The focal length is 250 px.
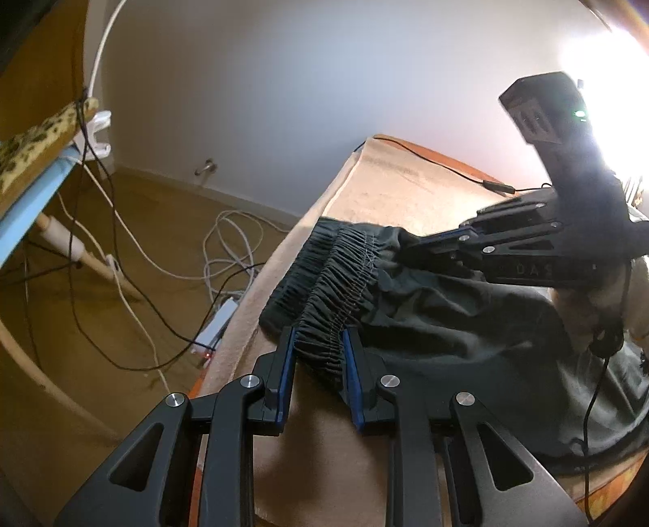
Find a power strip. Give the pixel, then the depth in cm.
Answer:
(215, 328), 45.0 cm

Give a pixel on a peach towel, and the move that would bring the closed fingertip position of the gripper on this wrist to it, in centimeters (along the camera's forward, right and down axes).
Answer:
(406, 183), offset (16.8, 11.2, -14.8)

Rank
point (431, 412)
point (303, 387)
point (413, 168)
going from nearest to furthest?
point (431, 412)
point (303, 387)
point (413, 168)

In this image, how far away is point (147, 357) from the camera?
1.365ft

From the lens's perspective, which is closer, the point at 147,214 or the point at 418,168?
the point at 418,168

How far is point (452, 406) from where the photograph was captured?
6.2cm

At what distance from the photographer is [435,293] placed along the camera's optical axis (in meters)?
0.155

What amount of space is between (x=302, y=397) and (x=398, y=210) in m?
0.202

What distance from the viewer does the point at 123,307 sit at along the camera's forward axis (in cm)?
46.7

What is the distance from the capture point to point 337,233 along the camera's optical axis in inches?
6.82

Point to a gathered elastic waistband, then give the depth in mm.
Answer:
(336,284), 145 mm

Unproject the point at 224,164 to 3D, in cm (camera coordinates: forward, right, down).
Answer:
(66.5, -28.8, -31.7)

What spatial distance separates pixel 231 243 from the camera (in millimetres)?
652

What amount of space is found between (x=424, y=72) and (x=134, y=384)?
2.834 ft

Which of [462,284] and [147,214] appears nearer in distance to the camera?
[462,284]

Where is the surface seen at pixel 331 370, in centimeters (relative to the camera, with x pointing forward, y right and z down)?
(11.8, 0.5, 5.0)

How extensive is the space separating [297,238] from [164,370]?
0.436m

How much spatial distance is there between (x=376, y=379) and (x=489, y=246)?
11.4cm

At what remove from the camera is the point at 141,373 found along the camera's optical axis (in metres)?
0.390

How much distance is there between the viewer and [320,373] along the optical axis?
120 millimetres
